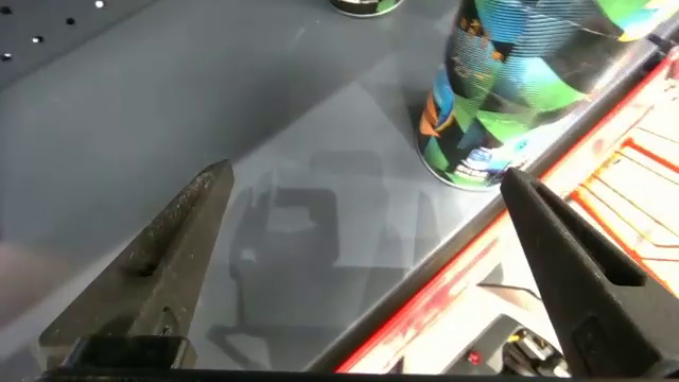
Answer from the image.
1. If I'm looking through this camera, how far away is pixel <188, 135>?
Relative to the camera, pixel <188, 135> sits at a depth of 22.0 centimeters.
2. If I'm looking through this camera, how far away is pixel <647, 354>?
Relative to the camera, pixel <647, 354> sits at a depth of 7.2 centimeters.
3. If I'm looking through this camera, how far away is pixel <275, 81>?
Relative to the camera, pixel <275, 81> sits at a depth of 23.5 centimeters.
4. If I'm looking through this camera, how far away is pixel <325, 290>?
Relative to the camera, pixel <325, 290> sits at a depth of 18.3 centimeters.
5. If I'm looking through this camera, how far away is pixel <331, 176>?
Relative to the camera, pixel <331, 176> sits at a depth of 20.9 centimeters.
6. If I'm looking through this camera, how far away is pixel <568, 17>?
Relative to the camera, pixel <568, 17> sits at a depth of 10.4 centimeters.
